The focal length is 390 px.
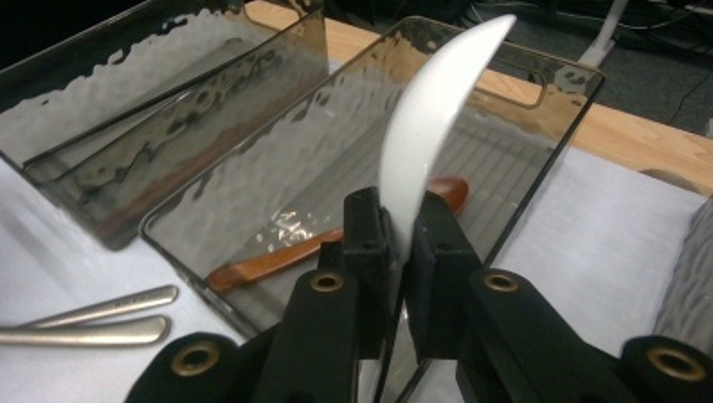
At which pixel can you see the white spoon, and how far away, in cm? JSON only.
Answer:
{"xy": [431, 121], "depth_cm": 9.2}

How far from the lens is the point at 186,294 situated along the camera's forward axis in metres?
0.255

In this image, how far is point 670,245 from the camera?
259mm

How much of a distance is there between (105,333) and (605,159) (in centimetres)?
39.7

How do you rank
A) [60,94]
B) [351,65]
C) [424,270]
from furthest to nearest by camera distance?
[60,94] → [351,65] → [424,270]

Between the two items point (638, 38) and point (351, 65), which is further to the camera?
point (638, 38)

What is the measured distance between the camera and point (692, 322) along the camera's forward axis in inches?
7.18

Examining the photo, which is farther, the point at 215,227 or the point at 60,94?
the point at 60,94

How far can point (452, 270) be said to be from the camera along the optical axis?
0.075 meters

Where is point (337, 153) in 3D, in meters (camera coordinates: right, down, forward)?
(-0.015, -0.039, 0.322)

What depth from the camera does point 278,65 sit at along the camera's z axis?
0.326 meters

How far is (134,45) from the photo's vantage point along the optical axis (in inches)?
14.52

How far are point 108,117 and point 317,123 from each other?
235 mm

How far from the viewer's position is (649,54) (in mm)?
1439

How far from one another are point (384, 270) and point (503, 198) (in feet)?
0.771

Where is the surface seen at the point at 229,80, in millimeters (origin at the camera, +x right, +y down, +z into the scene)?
(-95, -91, 291)

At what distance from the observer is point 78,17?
14.98 inches

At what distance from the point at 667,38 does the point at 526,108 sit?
65.75 inches
